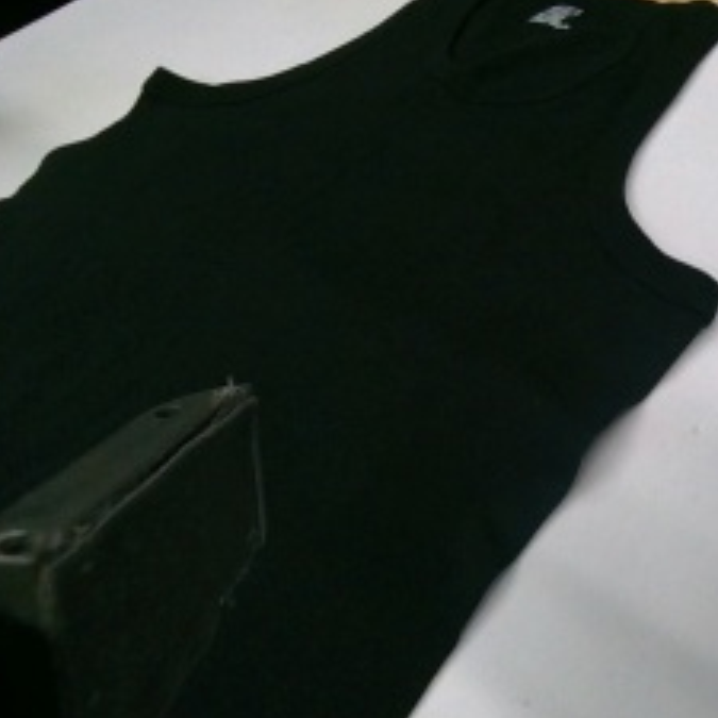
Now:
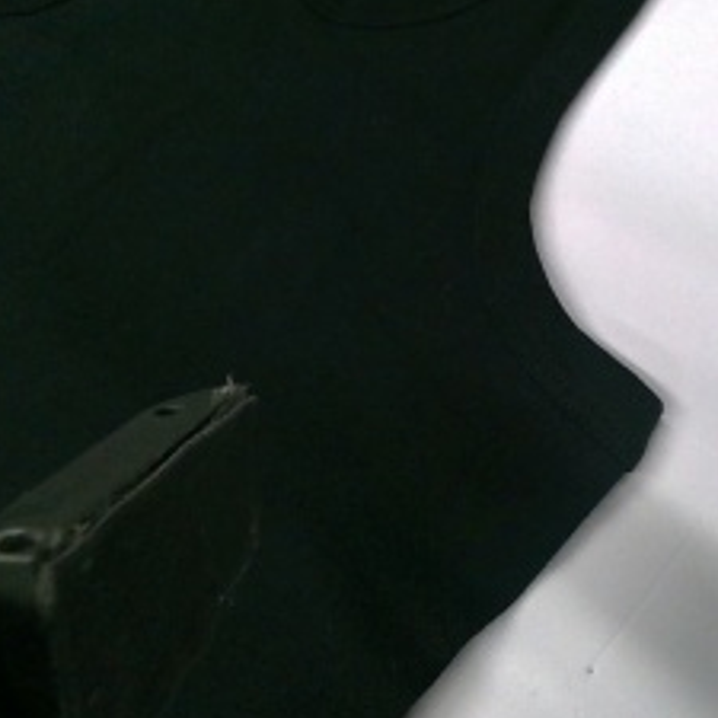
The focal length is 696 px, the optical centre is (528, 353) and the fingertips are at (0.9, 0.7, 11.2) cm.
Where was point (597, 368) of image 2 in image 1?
[680, 272]
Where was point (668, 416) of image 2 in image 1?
out of view
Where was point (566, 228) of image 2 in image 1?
[651, 204]
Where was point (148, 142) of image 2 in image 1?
[346, 172]
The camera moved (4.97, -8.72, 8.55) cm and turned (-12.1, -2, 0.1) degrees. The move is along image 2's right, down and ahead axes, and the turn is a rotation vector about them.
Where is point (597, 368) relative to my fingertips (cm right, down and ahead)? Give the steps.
Match in image 1: (680, 272)
Lens distortion: small
Without the rotation = (680, 272) rotated by (12.1, 2, -0.1) degrees = (714, 115)
Disparity in y = 115 − 368 = -253 px
Pixels from centre = 115 − 353 = -238 px
Depth = (focal length × move down − pixels from centre × move ahead) ÷ disparity = (696 × (-8.72) − (-238) × 8.55) ÷ (-253) = (-6069.12 − (-2034.9)) ÷ (-253) = -4034.22 ÷ (-253) = 15.9 cm
Right of the camera = (x − centre x) × depth ÷ focal length = (597 − 528) × 15.9 ÷ 696 = 1.6 cm
Down from the camera = (y − centre y) × depth ÷ focal length = (368 − 353) × 15.9 ÷ 696 = 0.3 cm
From the fingertips = (right, down, depth) − fingertips = (1.6, 0.3, 15.9) − (0.9, 0.7, 11.2) = (0.7, -0.4, 4.7) cm
If I closed now, would that point be between the fingertips? no
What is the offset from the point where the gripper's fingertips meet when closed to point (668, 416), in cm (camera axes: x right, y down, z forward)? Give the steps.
Match in image 1: out of view, so can't triangulate
Depth by eye ≈ 15.8 cm
Right of the camera = (x − centre x) × depth ÷ focal length = (668 − 528) × 15.8 ÷ 696 = 3.2 cm
Down from the camera = (y − centre y) × depth ÷ focal length = (416 − 353) × 15.8 ÷ 696 = 1.4 cm
From the fingertips = (right, down, depth) − fingertips = (3.2, 1.4, 15.8) − (0.9, 0.7, 11.2) = (2.3, 0.7, 4.6) cm
If I closed now, would that point be between the fingertips? no
